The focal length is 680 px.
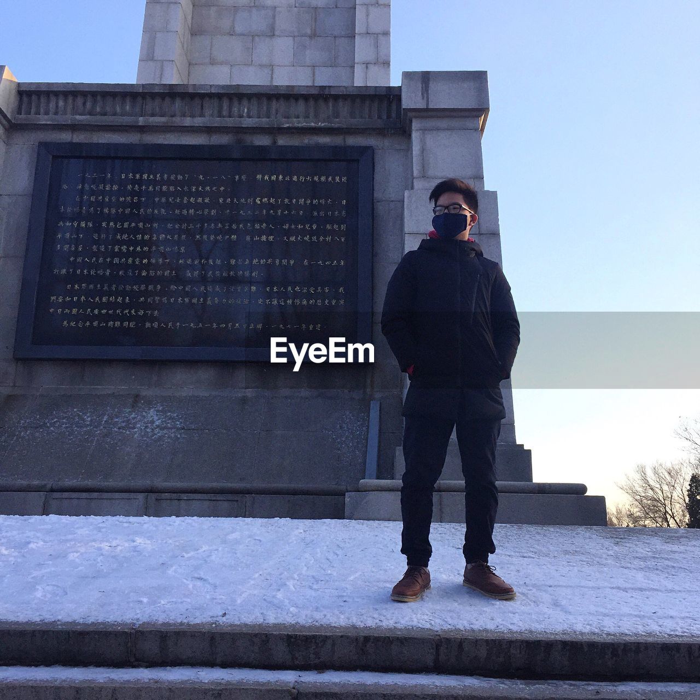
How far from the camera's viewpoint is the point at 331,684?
2457 mm

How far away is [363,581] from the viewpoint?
3541mm

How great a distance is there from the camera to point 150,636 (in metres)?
2.69

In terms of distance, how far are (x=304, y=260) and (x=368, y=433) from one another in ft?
7.84

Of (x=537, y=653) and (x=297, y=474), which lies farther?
(x=297, y=474)

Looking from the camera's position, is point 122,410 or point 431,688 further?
point 122,410

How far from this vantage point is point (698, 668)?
262cm

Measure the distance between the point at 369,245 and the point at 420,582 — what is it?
5677 millimetres

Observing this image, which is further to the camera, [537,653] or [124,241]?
[124,241]

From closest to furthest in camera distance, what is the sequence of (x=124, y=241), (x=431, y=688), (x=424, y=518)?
1. (x=431, y=688)
2. (x=424, y=518)
3. (x=124, y=241)

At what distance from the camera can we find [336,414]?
24.9 ft

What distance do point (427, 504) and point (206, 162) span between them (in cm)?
664

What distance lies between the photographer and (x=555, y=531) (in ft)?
17.0

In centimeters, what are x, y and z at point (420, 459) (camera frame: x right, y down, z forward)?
(36, 55, 344)

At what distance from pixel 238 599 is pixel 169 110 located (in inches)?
299

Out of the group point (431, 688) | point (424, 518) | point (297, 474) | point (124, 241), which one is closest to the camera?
point (431, 688)

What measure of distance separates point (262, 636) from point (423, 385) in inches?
58.3

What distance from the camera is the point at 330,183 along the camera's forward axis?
28.6 ft

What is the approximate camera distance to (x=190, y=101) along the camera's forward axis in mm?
9141

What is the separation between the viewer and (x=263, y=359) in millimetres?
7938

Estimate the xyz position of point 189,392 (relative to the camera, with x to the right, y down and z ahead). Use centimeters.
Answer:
(-185, 50, 788)

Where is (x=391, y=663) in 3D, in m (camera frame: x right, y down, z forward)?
(0.16, 1.21, 2.64)

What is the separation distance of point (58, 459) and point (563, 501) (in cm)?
496
